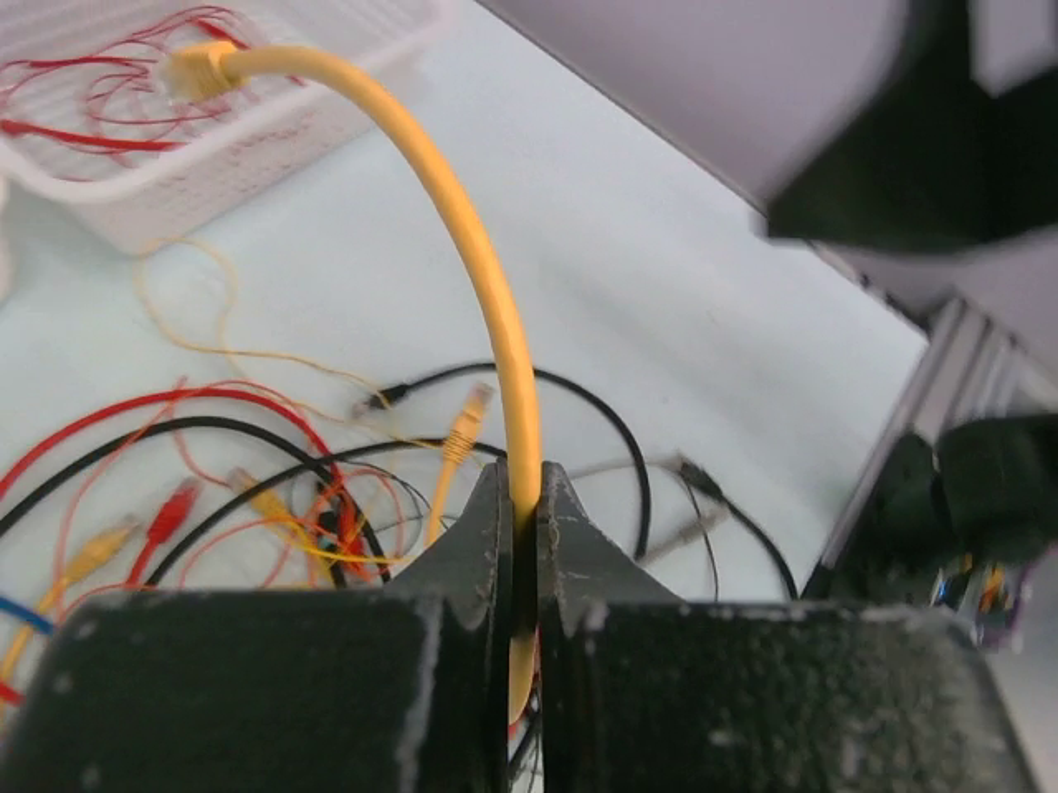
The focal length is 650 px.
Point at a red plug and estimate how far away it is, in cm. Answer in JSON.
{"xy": [177, 504], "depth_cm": 37.4}
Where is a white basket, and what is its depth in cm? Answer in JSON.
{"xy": [174, 190], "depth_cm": 41.2}
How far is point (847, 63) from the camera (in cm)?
59.8
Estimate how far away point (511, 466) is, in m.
0.120
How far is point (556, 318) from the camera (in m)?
0.526
